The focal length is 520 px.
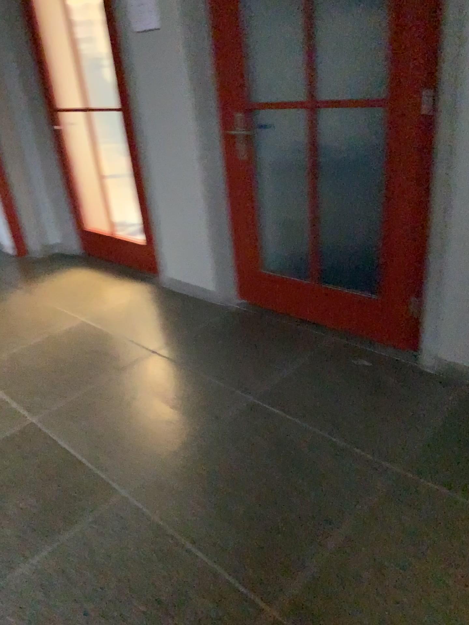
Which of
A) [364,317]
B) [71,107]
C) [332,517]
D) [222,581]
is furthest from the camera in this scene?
[71,107]

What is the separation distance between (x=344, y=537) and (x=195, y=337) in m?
1.46

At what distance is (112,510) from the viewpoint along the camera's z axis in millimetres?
1776

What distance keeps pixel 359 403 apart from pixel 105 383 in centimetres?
119

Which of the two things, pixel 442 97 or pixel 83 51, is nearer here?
pixel 442 97

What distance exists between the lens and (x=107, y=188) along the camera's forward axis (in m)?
3.81

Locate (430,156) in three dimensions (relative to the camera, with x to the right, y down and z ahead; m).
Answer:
(0.79, -0.60, 2.08)

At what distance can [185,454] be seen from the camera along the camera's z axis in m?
1.99

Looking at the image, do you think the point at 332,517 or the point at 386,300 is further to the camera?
the point at 386,300

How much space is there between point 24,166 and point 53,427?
257 cm

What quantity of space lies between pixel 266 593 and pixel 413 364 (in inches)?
50.8

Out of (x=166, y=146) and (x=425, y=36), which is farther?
(x=166, y=146)

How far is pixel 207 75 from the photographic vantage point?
2607mm

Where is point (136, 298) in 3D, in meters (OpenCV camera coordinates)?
(-0.63, -0.05, 3.37)

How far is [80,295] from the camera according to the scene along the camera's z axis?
11.5ft

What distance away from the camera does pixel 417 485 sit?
174cm

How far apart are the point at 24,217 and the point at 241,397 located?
279 cm

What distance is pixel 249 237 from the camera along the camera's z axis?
289 centimetres

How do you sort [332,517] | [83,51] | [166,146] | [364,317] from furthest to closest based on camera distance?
[83,51] > [166,146] > [364,317] > [332,517]

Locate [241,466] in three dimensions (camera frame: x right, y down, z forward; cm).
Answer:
(3, 59, 191)

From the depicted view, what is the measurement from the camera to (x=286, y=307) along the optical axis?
2887 mm

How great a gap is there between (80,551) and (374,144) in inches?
74.8

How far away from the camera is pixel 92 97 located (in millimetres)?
3465
